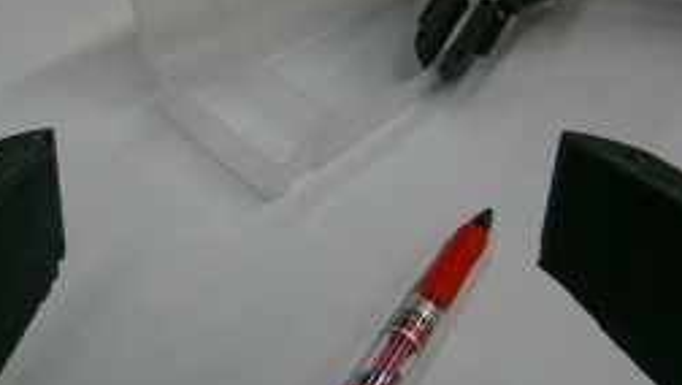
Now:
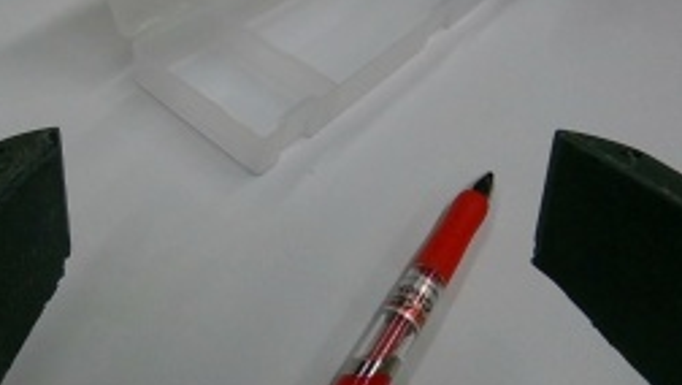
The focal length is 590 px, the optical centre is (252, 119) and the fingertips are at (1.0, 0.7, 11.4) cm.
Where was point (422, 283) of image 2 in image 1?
[425, 306]
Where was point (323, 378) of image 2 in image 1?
out of view
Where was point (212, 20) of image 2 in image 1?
[233, 55]
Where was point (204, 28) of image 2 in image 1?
[225, 62]
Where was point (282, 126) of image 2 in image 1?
[296, 155]
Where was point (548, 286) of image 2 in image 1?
[551, 296]
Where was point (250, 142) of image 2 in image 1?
[265, 169]
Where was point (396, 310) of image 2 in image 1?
[399, 330]
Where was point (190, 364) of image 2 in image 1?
[199, 373]
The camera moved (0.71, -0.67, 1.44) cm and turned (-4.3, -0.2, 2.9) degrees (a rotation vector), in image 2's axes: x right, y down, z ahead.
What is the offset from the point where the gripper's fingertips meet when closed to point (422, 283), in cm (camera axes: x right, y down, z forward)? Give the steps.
Match in image 1: (425, 306)
Lens distortion: small
Corrected for the turn = (425, 306) rotated by (4.3, 0.2, -2.9) degrees = (432, 250)
Disparity in y = 250 - 283 = -33 px
Pixels from centre = 250 - 119 = 131 px
Depth = (focal length · move down - pixels from centre · move ahead) / disparity = (590 · (-0.67) - 131 · 1.44) / (-33) = (-395.3 - 188.64) / (-33) = -583.94 / (-33) = 17.7 cm
Right of the camera = (x - centre x) · depth / focal length = (422 - 252) · 17.7 / 590 = 5.1 cm
Down from the camera = (y - centre y) · depth / focal length = (283 - 119) · 17.7 / 590 = 4.9 cm
Offset = (right, down, depth) - fingertips = (5.1, 4.9, 17.7) - (1.0, 0.7, 11.4) = (4.1, 4.2, 6.3) cm
Would the fingertips close on that exact spot? no
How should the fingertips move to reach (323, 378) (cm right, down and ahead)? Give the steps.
Match in image 1: out of view, so can't triangulate
Estimated depth ≈ 16.5 cm
Right of the camera = (x - centre x) · depth / focal length = (323 - 252) · 16.5 / 590 = 2.0 cm
Down from the camera = (y - centre y) · depth / focal length = (378 - 119) · 16.5 / 590 = 7.2 cm
Offset = (right, down, depth) - fingertips = (2.0, 7.2, 16.5) - (1.0, 0.7, 11.4) = (1.0, 6.5, 5.1) cm
Would the fingertips close on that exact spot? no
